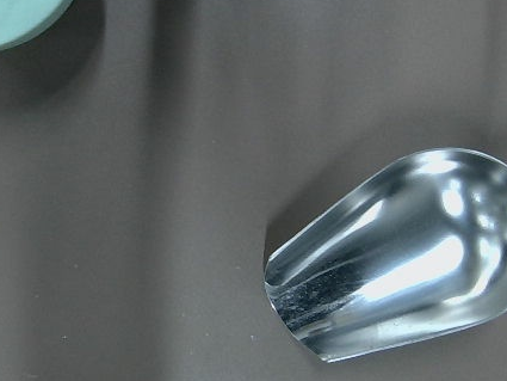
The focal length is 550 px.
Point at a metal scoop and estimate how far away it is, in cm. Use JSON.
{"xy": [409, 252], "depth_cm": 30.4}
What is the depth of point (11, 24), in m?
0.32
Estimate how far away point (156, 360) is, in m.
0.33
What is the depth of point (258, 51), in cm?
32.3
